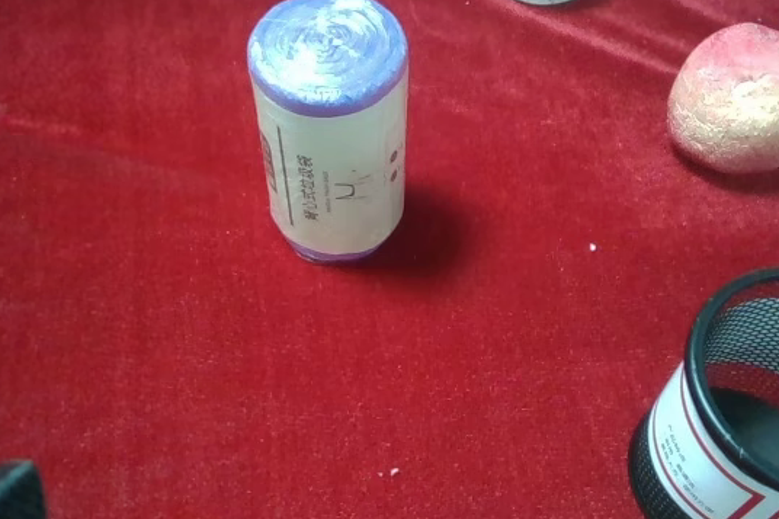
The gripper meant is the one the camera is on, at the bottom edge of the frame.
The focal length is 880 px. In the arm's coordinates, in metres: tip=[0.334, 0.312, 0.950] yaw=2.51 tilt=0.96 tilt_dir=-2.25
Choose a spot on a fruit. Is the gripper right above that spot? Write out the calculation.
Fruit: pixel (743, 95)
Going straight down, the gripper lands: below the picture
Error right in the picture ≈ 0.181 m
Error up in the picture ≈ 0.270 m
Picture right, in the arm's axes = (cos(yaw), sin(yaw)) = (cos(2.51), sin(2.51)) = (-0.807, 0.590)
Picture up, in the arm's axes = (-sin(yaw), cos(yaw)) = (-0.590, -0.807)
Move = error right · picture right + error up · picture up = 0.181 · (-0.807, 0.590) + 0.270 · (-0.590, -0.807) = (-0.305, -0.111) m
Goal = tip + move = (0.334, 0.312) + (-0.305, -0.111) = (0.029, 0.201) m
Length of the move = √((-0.305)² + (-0.111)²) = 0.325 m
Lined up (within 0.02 m)? 0.325 ≥ 0.02, so no
